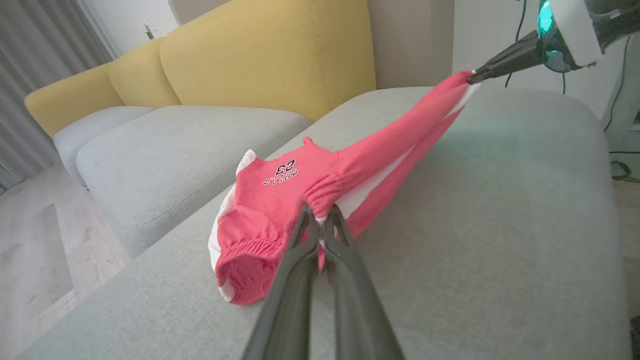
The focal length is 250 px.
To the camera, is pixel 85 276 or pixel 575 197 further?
pixel 85 276

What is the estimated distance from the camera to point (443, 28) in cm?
80.0

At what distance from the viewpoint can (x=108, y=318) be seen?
258 millimetres

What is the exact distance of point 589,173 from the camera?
277 mm

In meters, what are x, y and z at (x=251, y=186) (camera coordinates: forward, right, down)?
(0.350, -0.098, -0.007)

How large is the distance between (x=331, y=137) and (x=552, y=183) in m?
0.326

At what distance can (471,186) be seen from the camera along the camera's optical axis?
282 mm

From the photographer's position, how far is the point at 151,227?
487 millimetres

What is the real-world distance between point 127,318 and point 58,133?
2379mm

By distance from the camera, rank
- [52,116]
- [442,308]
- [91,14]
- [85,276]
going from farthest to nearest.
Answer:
1. [91,14]
2. [52,116]
3. [85,276]
4. [442,308]

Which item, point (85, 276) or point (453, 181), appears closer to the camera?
point (453, 181)

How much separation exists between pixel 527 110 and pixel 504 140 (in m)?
0.118

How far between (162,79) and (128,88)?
2.293 feet

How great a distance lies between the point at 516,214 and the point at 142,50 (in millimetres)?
1897

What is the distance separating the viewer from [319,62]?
690mm

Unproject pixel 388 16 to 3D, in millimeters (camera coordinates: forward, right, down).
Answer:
(784, 223, -573)

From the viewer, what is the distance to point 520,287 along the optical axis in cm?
19.4

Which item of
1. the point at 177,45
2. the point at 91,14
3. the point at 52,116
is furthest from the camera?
the point at 91,14

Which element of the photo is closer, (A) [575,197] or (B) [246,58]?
(A) [575,197]

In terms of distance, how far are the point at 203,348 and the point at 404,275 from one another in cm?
18.2

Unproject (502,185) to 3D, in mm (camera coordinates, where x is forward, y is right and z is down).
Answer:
(277, 211, -6)

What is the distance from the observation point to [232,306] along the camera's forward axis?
0.224 meters

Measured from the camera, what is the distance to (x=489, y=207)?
257 millimetres
